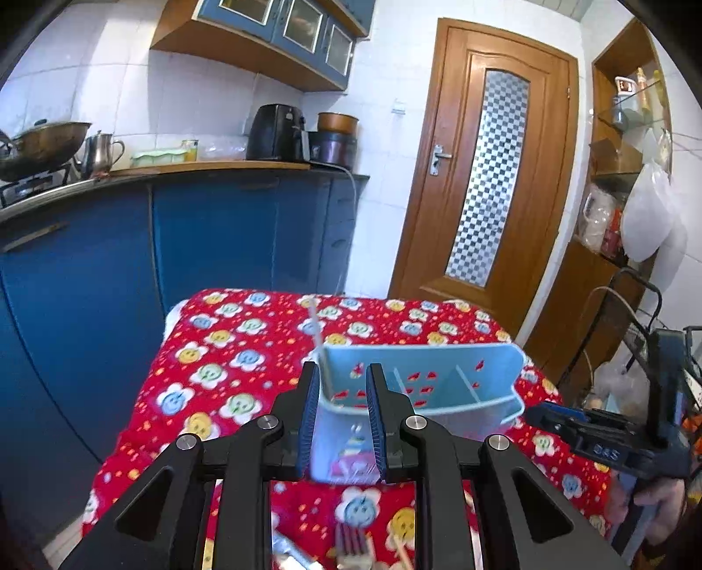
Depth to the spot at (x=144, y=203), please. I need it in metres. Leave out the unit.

0.429

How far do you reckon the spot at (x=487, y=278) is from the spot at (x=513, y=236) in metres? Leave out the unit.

0.291

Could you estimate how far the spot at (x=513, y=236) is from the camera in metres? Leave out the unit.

1.243

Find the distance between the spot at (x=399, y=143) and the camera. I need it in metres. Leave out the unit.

1.305

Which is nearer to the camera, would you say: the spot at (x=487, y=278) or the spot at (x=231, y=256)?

spot at (x=231, y=256)

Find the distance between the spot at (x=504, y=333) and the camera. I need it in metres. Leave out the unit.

0.466

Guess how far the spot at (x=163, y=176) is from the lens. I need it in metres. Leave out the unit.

0.444

